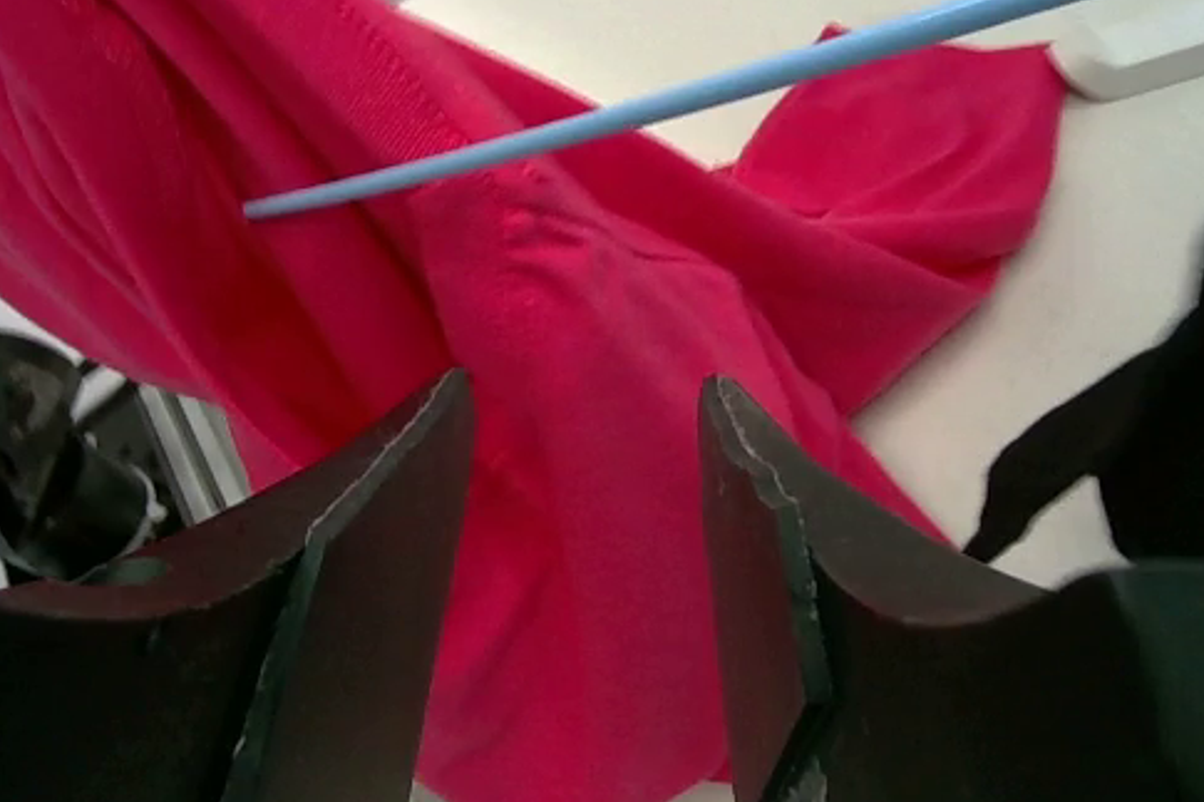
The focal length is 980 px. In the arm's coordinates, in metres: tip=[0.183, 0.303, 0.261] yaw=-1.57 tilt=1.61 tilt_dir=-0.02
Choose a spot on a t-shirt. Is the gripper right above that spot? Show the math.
T-shirt: pixel (574, 304)
Where the gripper would land: (847, 800)
Error right in the picture ≈ -0.011 m
Error up in the picture ≈ 0.038 m
Picture right, in the arm's axes = (cos(yaw), sin(yaw)) = (cos(-1.57), sin(-1.57)) = (0.001, -1.000)
Picture up, in the arm's axes = (-sin(yaw), cos(yaw)) = (1.000, 0.001)
Move = error right · picture right + error up · picture up = -0.011 · (0.001, -1.000) + 0.038 · (1.000, 0.001) = (0.038, 0.011) m
New position = tip + move = (0.183, 0.303) + (0.038, 0.011) = (0.221, 0.314) m
Length of the move = √(0.038² + 0.011²) = 0.040 m
Lined up (within 0.02 m)? 0.040 ≥ 0.02, so no
